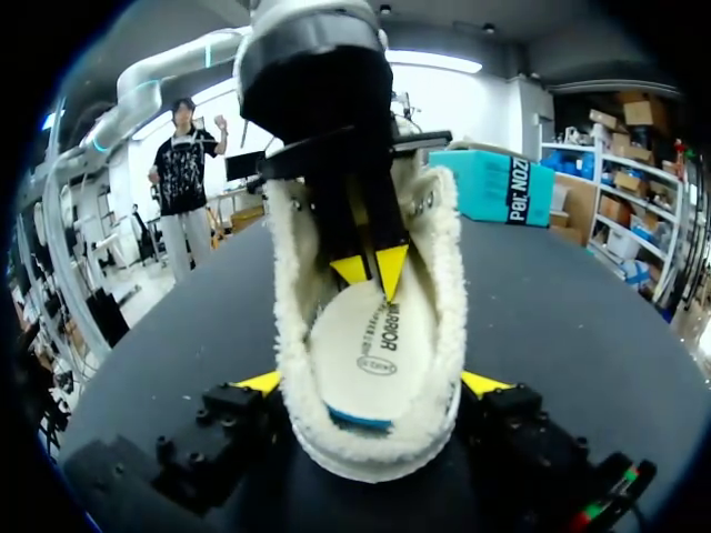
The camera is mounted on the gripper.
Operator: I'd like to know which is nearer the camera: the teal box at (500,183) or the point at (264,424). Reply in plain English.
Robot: Between the teal box at (500,183) and the point at (264,424), the one that comes first in depth is the point at (264,424).
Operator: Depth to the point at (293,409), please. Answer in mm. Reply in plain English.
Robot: The point at (293,409) lies at roughly 67 mm from the camera.
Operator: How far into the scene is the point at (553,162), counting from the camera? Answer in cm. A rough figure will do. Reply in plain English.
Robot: The point at (553,162) sits 219 cm from the camera.
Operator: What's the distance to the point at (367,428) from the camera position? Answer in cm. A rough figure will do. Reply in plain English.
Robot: The distance between the lens and the point at (367,428) is 7 cm.
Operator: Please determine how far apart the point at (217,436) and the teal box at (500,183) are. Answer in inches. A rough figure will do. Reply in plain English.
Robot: Measured point to point, the point at (217,436) and the teal box at (500,183) are 20 in apart.
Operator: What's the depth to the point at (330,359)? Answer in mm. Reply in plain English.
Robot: The distance between the lens and the point at (330,359) is 96 mm.
